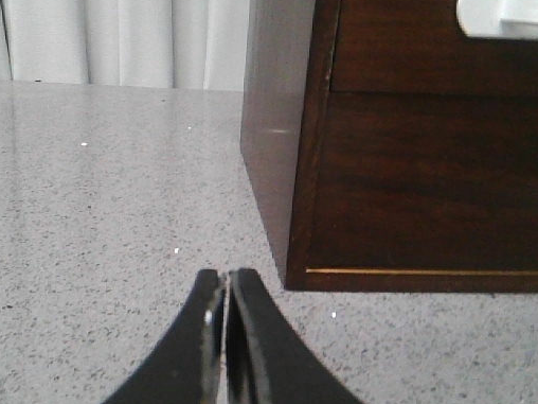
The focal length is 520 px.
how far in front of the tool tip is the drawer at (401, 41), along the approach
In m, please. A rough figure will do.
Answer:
0.16
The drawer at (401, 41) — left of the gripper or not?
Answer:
No
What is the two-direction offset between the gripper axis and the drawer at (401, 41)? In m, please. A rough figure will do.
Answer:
0.09 right and 0.04 up
